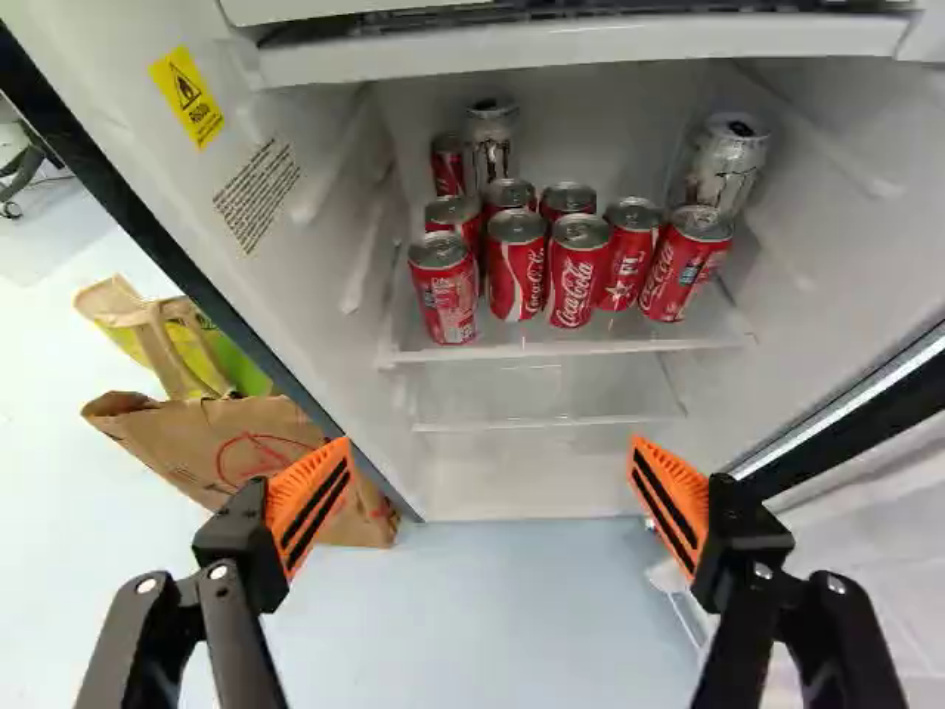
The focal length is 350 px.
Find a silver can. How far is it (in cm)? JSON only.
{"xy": [724, 163], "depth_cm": 30.0}
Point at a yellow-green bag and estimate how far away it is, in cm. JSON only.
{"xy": [166, 333], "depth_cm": 64.7}
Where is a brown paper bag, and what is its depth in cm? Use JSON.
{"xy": [204, 443], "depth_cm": 48.8}
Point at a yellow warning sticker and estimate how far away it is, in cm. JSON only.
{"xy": [174, 74], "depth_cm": 14.0}
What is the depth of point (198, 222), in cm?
15.5
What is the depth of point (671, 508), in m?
0.138
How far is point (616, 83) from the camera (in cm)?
39.6
